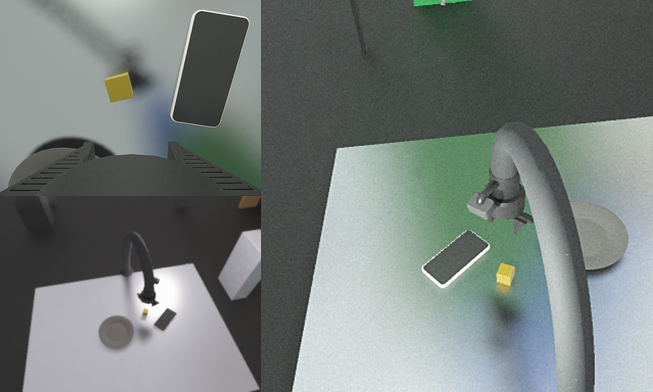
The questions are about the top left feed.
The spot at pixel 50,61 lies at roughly 247 millimeters from the camera.
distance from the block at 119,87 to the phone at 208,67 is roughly 123 millimeters
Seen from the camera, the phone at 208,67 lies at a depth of 237 millimeters.
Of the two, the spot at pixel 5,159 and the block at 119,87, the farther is the spot at pixel 5,159.
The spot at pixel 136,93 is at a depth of 256 millimeters.
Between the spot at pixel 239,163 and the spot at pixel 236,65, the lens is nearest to the spot at pixel 236,65.
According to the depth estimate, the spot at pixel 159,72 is 248 millimeters from the camera.
